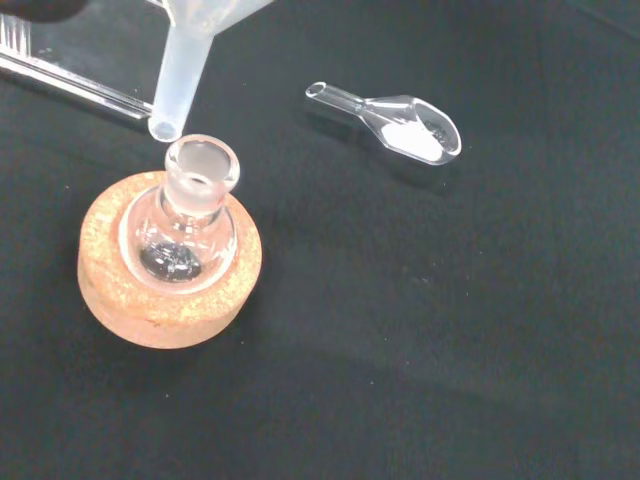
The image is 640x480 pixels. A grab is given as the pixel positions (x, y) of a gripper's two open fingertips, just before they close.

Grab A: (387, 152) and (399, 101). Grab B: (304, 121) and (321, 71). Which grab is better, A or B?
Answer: A

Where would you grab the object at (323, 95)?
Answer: [[377, 153], [391, 93]]

